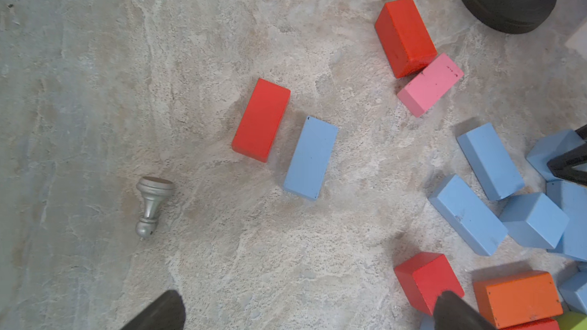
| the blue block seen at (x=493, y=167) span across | 0.031 m |
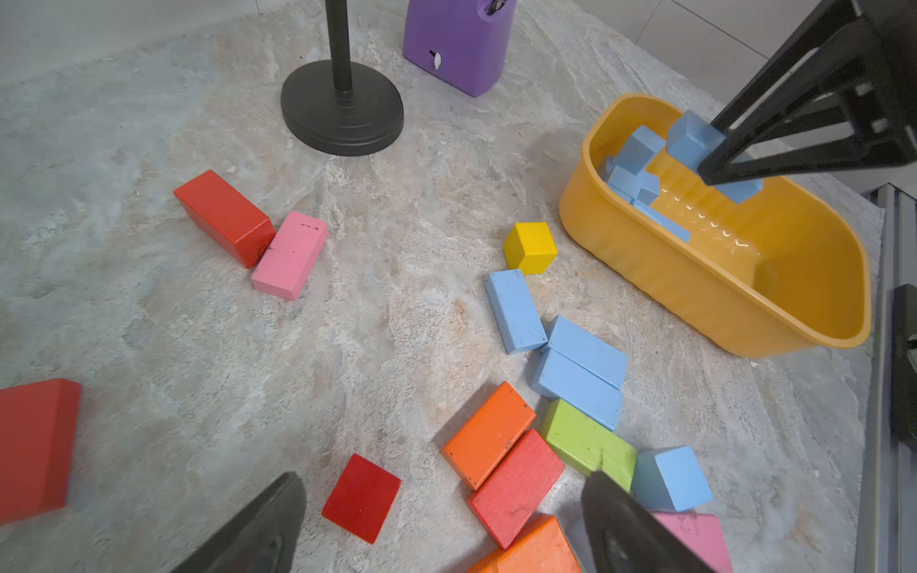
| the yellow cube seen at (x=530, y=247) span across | 0.040 m |
